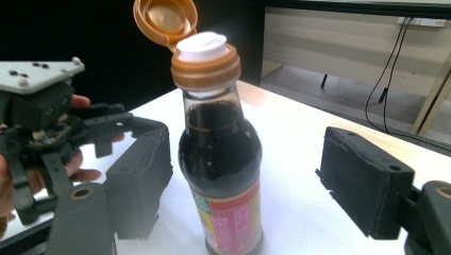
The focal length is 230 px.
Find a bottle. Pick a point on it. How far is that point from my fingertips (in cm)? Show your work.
Where the fingertips would meet: at (243, 140), depth ≈ 11.2 cm
Bottle: at (219, 148), depth ≈ 15.3 cm
Ahead = object depth - fingertip depth = 15.3 - 11.2 = 4.1 cm
Right of the fingertips ≈ -1.2 cm
Down from the fingertips ≈ 0.7 cm
Total distance = √(ahead² + right² + down²) = √(4.1² + (-1.2)² + 0.7²) = 4.3 cm
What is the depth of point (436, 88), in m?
1.139
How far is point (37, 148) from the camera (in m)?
0.181
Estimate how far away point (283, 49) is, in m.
1.572
